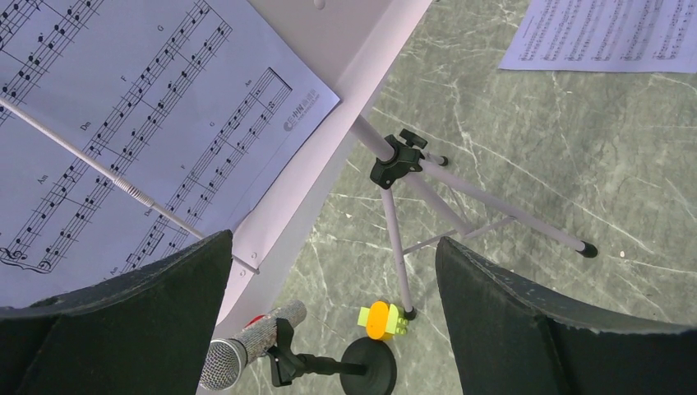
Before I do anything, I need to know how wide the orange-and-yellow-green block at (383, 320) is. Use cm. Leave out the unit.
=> 7.1
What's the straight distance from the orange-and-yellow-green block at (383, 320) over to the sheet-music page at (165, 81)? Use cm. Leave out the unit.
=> 51.8
